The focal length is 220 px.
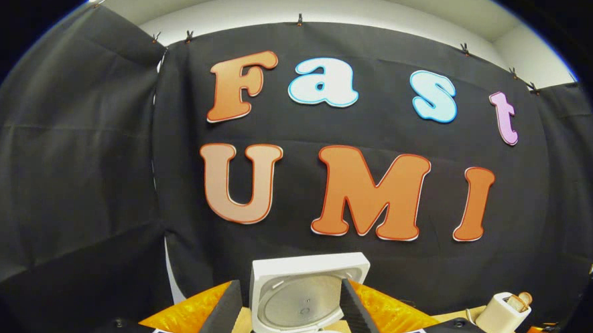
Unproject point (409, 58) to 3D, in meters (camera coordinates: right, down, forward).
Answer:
(0.419, -0.478, 0.626)

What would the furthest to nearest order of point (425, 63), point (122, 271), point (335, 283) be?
point (425, 63) → point (122, 271) → point (335, 283)

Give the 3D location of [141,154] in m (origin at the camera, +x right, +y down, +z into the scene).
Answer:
(-0.615, -0.079, 0.696)

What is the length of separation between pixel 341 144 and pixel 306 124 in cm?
13.5

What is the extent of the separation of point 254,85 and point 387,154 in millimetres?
535

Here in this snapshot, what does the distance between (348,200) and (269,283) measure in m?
0.406

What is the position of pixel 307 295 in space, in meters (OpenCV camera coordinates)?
(0.026, 0.286, 0.348)

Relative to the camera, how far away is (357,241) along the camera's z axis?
0.630m

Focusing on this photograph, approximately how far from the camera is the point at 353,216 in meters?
0.634

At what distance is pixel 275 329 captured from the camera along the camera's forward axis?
341 millimetres

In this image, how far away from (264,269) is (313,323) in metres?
0.257

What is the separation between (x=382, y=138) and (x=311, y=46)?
0.483 m

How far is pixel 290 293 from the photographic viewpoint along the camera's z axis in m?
0.332

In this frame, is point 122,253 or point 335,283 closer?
point 335,283

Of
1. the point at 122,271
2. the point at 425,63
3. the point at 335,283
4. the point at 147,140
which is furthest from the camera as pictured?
the point at 147,140

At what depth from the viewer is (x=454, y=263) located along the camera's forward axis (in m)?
0.555

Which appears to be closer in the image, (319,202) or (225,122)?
(319,202)

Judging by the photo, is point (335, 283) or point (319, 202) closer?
point (335, 283)

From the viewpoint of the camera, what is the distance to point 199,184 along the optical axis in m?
0.795

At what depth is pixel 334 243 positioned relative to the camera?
646 mm

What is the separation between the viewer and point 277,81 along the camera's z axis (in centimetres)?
72.4

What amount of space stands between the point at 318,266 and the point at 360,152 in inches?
16.68

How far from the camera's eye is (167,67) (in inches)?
32.06
